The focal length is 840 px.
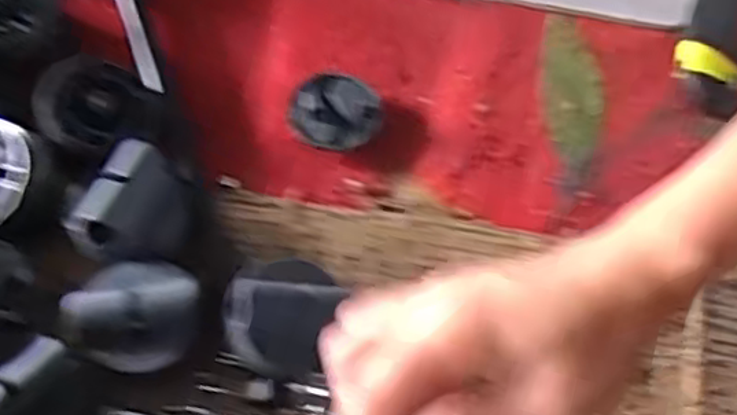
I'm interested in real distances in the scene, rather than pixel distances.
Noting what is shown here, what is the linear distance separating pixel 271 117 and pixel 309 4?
9.7 centimetres

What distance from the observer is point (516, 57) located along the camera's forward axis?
1.864 feet

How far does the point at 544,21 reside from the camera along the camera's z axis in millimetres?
584

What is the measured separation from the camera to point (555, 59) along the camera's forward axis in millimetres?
571

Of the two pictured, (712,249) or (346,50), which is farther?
(346,50)

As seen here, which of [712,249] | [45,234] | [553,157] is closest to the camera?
[712,249]

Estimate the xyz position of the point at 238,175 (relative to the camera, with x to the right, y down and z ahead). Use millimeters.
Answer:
(-81, -20, 528)

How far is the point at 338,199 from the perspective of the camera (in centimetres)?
52.0

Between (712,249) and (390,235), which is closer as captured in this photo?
(712,249)

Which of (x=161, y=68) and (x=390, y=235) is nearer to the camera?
(x=390, y=235)

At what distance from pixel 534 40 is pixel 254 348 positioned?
0.29 meters

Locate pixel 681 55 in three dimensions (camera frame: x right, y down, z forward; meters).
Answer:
(0.208, -0.100, 0.558)

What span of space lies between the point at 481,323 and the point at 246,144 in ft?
0.99

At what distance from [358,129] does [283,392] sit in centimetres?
17.5

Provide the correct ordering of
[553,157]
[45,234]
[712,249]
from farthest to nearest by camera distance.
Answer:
1. [553,157]
2. [45,234]
3. [712,249]

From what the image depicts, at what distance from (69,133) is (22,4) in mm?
103

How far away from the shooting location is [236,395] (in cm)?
44.2

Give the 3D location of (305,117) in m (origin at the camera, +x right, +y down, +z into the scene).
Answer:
(-0.039, -0.056, 0.529)

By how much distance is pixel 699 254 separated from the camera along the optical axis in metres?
0.28

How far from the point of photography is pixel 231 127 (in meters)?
0.54

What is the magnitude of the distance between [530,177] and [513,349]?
0.28 meters

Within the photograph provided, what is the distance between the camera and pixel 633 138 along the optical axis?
1.799ft

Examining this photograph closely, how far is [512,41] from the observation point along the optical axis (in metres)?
0.57
